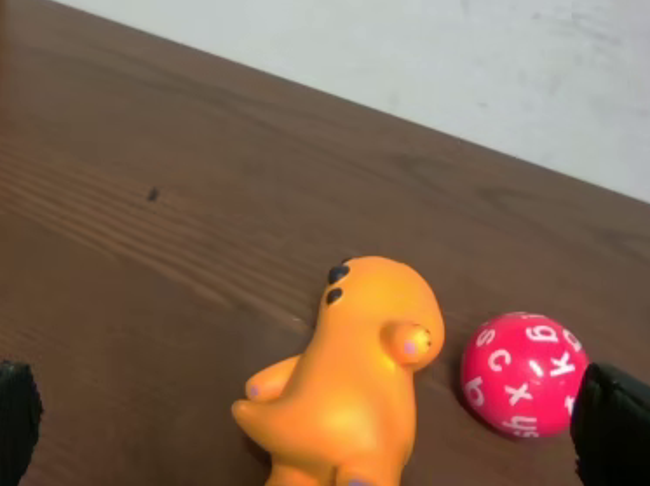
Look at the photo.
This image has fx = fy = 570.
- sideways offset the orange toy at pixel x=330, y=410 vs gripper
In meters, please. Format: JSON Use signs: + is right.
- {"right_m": 0.013}
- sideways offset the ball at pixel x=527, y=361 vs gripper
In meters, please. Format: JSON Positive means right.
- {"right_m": 0.115}
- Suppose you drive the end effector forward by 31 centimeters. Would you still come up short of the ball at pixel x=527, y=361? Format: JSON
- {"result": false}
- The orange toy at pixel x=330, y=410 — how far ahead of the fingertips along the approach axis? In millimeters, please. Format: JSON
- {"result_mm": 91}
